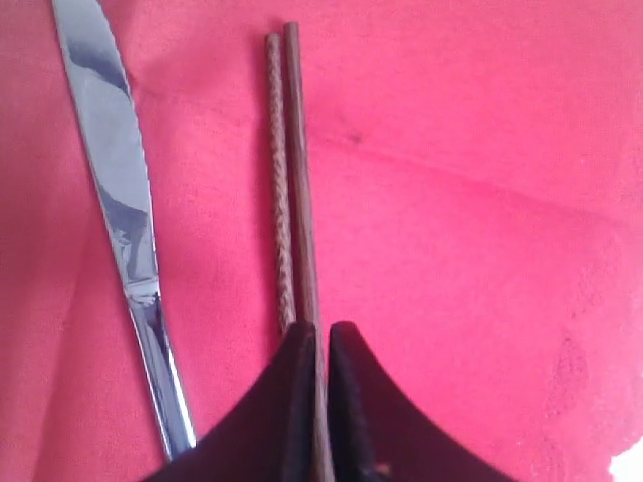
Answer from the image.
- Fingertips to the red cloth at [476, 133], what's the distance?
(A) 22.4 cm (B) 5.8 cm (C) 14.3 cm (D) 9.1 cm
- (D) 9.1 cm
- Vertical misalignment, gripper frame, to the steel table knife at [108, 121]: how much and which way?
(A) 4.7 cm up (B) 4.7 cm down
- (A) 4.7 cm up
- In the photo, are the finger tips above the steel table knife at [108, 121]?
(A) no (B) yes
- (A) no
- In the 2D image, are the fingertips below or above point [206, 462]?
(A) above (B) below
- (A) above
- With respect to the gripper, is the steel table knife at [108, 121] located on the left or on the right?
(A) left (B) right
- (A) left
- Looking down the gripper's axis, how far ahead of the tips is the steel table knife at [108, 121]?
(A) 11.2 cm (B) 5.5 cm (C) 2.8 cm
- (B) 5.5 cm
